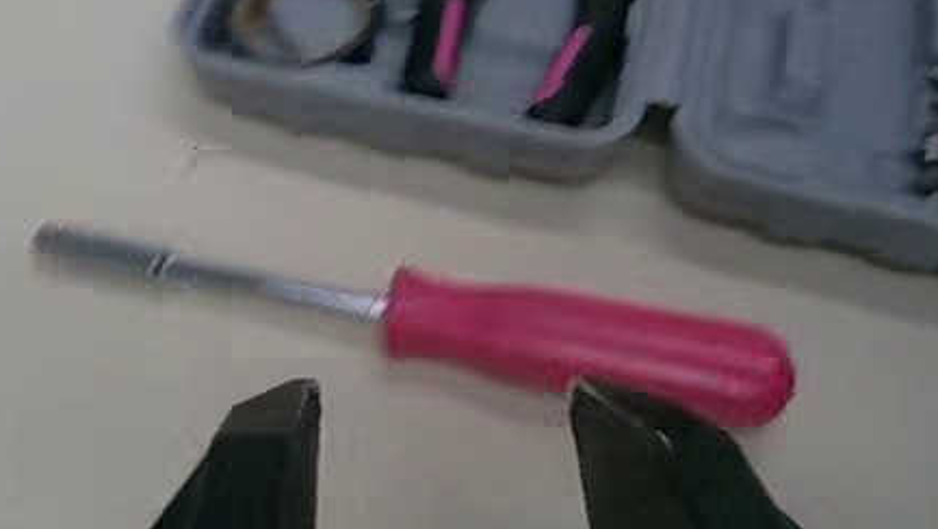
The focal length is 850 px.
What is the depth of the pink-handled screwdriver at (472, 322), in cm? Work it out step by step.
Actual size ≈ 17.4 cm
Opposite edges: (38, 235), (794, 387)
Apparent size = √((794 - 38)² + (387 - 235)²) = 771 px
Distance from the camera = focal length · actual size / apparent size = 850 · 17.4 / 771 = 19.2 cm
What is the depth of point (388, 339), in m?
0.184
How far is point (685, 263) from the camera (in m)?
0.201
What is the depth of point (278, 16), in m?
0.228
